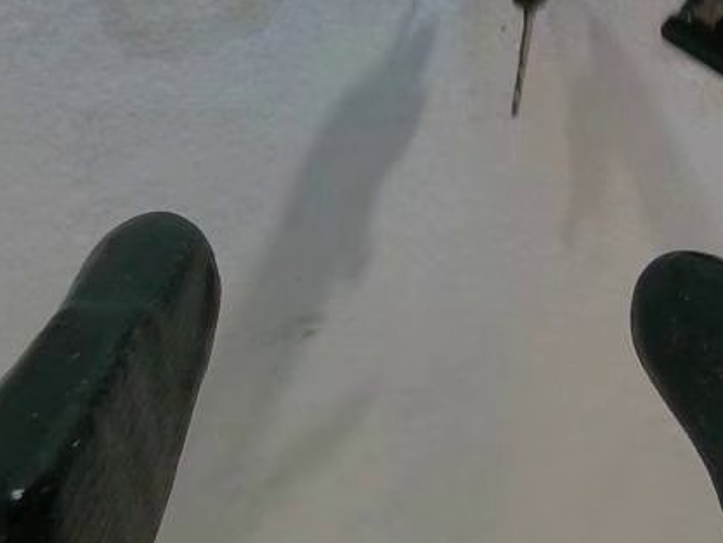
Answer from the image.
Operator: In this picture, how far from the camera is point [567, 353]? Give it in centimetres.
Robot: approx. 45.2 cm
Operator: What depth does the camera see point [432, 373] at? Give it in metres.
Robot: approx. 0.417 m
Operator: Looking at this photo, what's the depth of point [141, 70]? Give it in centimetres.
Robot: approx. 27.0 cm
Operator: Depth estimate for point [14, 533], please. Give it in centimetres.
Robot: approx. 5.6 cm
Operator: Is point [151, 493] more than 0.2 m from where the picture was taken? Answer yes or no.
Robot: no
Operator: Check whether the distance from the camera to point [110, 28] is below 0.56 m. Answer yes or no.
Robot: yes
